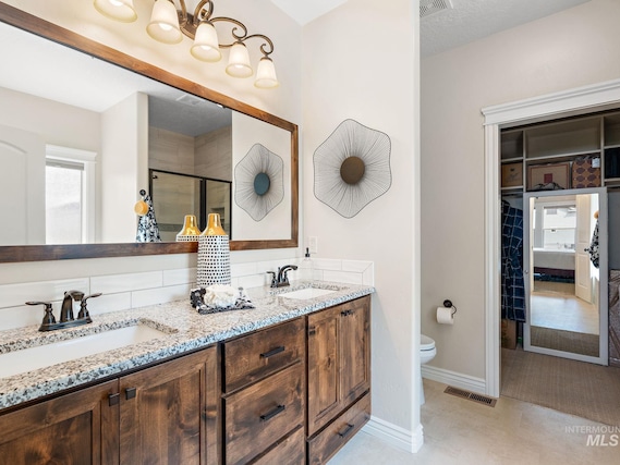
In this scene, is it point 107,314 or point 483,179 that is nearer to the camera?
point 107,314

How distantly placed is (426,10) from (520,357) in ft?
11.0

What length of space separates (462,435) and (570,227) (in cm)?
254

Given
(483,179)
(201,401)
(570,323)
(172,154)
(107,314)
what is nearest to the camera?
(201,401)

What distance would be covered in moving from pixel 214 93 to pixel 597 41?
8.78 feet

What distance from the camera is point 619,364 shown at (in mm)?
3092

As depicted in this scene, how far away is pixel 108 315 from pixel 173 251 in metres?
0.42

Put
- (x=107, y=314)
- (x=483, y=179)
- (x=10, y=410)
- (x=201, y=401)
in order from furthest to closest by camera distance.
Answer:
(x=483, y=179)
(x=107, y=314)
(x=201, y=401)
(x=10, y=410)

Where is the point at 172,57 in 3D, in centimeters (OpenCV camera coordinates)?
(-71, -90, 158)

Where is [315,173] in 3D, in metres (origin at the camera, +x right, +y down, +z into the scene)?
(0.03, -0.44, 2.35)

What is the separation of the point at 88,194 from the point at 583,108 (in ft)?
10.3

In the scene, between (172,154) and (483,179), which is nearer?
(172,154)

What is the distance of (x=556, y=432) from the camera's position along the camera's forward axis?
2.09 m

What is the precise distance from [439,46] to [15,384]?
3.38m

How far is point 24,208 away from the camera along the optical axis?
3.63 feet

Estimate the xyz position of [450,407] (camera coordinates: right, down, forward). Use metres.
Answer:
(1.04, 1.30, 2.39)

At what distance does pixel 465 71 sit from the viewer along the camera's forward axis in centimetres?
276

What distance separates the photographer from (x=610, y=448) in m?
1.95

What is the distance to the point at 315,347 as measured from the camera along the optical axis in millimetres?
1569

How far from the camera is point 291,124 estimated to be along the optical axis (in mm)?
2316

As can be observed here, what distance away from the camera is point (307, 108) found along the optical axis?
2410 millimetres

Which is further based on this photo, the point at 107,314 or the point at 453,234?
the point at 453,234

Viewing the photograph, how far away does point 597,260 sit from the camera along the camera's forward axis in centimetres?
322
